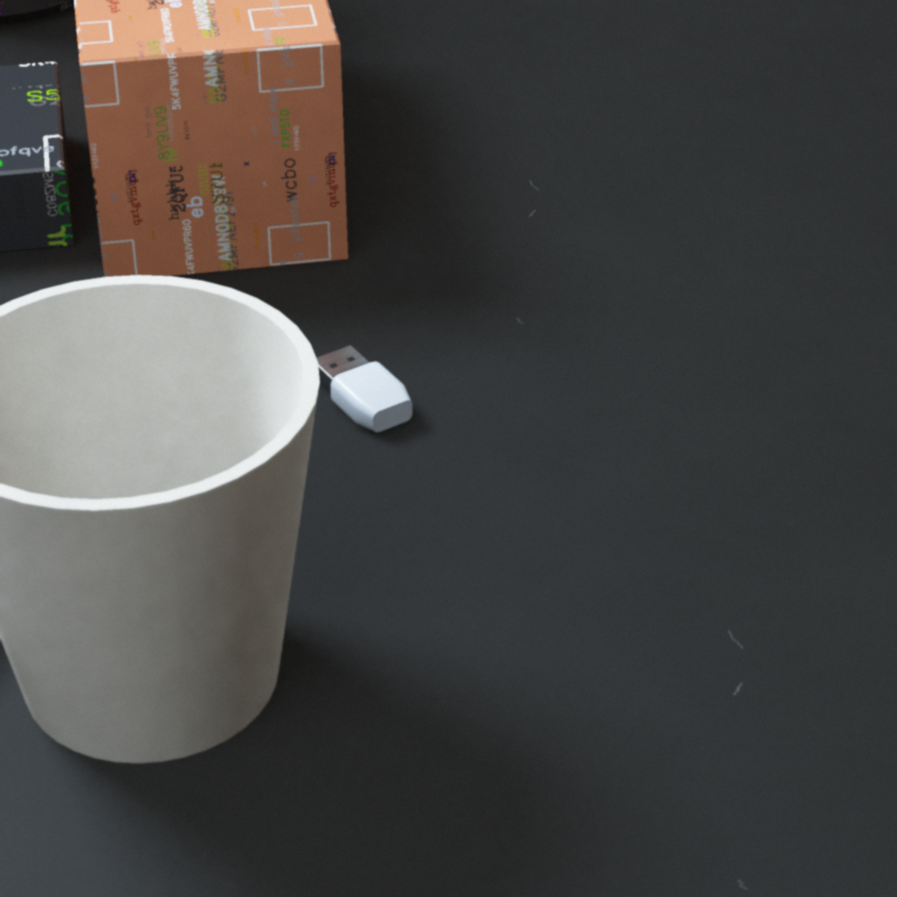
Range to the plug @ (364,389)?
55.1 cm
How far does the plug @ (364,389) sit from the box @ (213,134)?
8.7 cm
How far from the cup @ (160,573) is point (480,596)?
10.4 cm
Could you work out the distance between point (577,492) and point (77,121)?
23.7 cm
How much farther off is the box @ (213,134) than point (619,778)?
12.9 cm
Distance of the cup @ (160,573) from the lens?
41.7 cm
